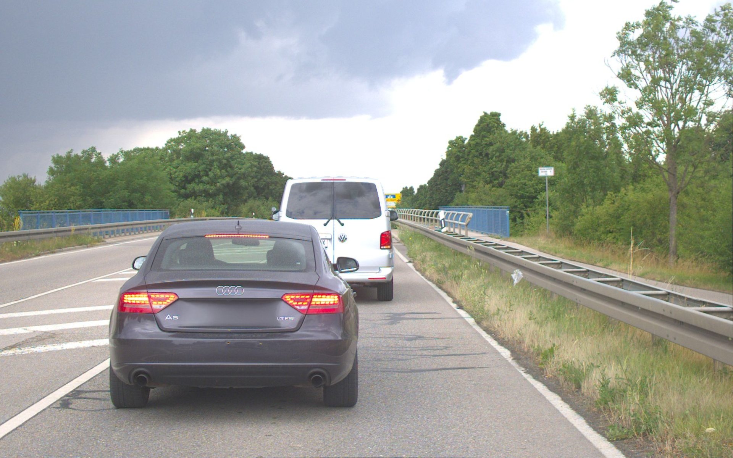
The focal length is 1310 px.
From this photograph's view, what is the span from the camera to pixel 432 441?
8550 millimetres

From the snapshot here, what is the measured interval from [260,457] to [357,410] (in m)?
1.59

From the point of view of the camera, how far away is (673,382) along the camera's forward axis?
960 cm

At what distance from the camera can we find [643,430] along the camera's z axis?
328 inches

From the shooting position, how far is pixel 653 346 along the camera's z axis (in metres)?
11.7

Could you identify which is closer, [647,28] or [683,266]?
[683,266]

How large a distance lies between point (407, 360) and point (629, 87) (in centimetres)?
2106

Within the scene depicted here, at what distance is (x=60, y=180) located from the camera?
252 ft

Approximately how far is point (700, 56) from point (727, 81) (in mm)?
1041

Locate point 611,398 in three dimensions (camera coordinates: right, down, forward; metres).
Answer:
(1.73, 1.21, 9.13)

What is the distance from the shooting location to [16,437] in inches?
340

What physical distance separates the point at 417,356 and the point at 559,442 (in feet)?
16.3

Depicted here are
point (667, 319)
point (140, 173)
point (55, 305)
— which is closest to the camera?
point (667, 319)

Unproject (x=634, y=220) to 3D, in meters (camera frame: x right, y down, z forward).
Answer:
(7.49, -0.11, 36.26)

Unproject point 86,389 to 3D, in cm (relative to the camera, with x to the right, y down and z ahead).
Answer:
(-231, 137, 1086)

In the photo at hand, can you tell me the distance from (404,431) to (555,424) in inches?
43.6

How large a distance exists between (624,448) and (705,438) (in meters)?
0.80

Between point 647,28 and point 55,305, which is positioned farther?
point 647,28

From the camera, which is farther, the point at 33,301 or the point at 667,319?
the point at 33,301

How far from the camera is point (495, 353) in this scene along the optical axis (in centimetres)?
1362

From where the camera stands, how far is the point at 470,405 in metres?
10.1

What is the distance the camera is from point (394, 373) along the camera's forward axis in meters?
12.1

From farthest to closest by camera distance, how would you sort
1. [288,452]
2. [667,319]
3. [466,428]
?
[667,319], [466,428], [288,452]
